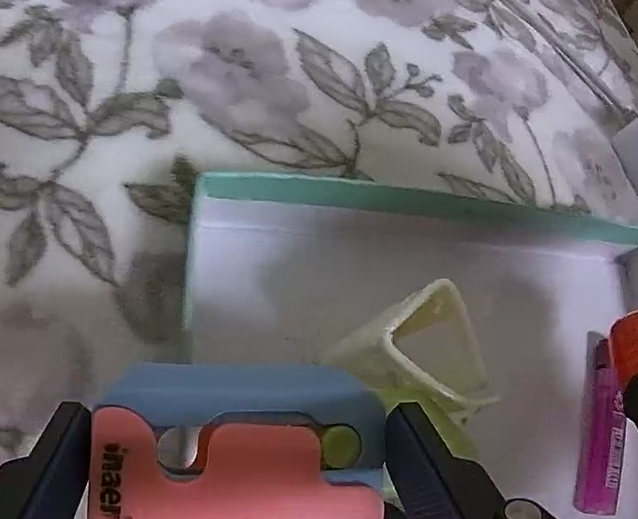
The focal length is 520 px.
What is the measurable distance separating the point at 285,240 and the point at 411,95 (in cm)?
10.8

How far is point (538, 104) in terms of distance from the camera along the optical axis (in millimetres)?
275

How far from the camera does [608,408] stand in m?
0.198

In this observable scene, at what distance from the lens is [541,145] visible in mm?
261

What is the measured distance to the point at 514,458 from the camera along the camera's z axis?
0.186 metres

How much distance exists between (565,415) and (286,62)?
0.657 feet

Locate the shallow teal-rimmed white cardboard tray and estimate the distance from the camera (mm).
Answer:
(415, 196), 186 mm

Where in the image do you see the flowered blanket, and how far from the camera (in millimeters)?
[68,34], 200 millimeters

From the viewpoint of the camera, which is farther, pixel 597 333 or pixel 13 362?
pixel 597 333

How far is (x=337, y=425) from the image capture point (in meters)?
0.109

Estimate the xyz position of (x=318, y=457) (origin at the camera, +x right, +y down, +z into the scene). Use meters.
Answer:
(0.001, 0.042, 0.105)

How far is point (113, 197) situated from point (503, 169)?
18.1cm

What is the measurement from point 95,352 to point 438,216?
0.135 meters

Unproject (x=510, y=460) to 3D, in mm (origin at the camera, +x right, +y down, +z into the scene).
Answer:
(78, 78, 185)

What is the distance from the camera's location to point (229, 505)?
0.097 meters

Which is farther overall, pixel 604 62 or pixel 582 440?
pixel 604 62

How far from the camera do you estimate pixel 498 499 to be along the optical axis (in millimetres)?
78

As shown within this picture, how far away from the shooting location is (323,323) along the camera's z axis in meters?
0.183
